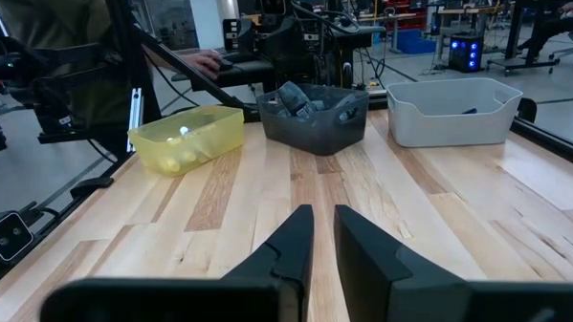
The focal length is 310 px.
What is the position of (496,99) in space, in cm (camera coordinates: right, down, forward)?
(38.0, -11.1, 55.0)

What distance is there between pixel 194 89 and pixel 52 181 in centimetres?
263.9

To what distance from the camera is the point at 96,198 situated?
48.9cm

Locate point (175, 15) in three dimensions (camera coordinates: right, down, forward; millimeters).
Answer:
(-1734, -2273, 4905)

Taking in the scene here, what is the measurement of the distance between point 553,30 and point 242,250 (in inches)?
199.78

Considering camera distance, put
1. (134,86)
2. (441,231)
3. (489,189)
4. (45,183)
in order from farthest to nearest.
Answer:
1. (45,183)
2. (134,86)
3. (489,189)
4. (441,231)

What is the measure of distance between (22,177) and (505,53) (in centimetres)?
587.7

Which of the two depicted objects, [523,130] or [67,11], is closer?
[523,130]

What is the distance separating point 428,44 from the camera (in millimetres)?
5273

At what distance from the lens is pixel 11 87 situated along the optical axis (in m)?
0.701

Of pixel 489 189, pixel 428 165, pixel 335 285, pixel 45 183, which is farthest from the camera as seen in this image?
pixel 45 183

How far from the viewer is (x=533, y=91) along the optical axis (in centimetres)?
338.7

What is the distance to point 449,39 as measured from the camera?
4675mm

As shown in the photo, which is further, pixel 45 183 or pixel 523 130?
pixel 45 183

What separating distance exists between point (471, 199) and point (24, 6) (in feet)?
3.296

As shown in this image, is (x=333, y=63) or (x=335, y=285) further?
(x=333, y=63)

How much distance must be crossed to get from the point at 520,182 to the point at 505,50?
5008 mm

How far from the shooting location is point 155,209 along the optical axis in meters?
0.440

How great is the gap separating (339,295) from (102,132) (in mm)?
725

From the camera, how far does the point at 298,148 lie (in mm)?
571

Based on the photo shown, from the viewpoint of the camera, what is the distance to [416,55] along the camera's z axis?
5.512m

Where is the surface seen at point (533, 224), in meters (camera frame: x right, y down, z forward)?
(0.268, 0.069, 0.328)

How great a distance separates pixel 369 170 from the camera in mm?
474
